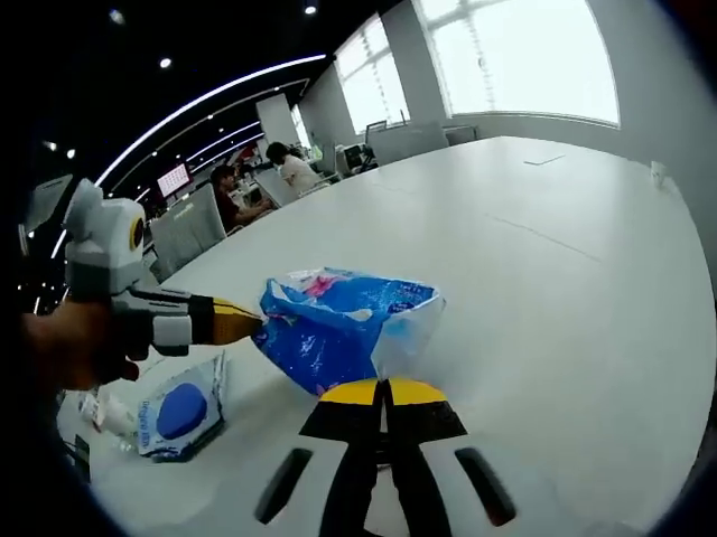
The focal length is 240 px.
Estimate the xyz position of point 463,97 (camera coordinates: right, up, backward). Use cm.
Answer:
(77.8, 161.4, -163.0)

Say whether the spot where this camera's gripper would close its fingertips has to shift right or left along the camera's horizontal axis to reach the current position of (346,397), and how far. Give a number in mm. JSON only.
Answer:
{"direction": "left", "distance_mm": 25}

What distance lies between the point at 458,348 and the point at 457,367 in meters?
0.021

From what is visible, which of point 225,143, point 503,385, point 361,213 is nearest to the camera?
point 503,385

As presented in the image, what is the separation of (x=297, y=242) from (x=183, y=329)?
0.367m

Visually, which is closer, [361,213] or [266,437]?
[266,437]

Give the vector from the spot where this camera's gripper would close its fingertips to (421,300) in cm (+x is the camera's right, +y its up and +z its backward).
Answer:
(1.6, 3.8, -1.8)

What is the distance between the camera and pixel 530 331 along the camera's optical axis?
0.191m

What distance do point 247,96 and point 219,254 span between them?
5.053m

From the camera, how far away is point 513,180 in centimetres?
58.1

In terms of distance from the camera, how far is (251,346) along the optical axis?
0.816 ft

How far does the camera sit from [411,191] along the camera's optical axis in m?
0.603

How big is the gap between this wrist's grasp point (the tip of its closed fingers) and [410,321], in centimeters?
2.9

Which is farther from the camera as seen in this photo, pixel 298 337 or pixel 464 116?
pixel 464 116

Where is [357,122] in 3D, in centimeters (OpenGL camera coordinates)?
(-31.8, 233.1, -311.2)

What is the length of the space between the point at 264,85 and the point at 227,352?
5.224 m

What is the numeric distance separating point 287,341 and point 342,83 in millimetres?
4154

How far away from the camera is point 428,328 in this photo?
0.137 m

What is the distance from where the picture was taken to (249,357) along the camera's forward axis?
0.770ft

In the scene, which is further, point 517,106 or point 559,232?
point 517,106

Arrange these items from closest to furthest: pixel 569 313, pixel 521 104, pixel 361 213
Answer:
pixel 569 313
pixel 361 213
pixel 521 104

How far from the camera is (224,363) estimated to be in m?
0.231

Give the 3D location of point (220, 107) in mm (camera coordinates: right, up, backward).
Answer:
(-3310, 3460, -3177)

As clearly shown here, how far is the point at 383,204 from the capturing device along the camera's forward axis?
0.559 m

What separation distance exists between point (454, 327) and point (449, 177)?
599 millimetres

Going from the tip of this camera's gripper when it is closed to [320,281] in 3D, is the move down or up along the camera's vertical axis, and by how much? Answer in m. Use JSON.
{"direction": "up", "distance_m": 0.049}

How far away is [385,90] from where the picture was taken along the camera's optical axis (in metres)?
2.377
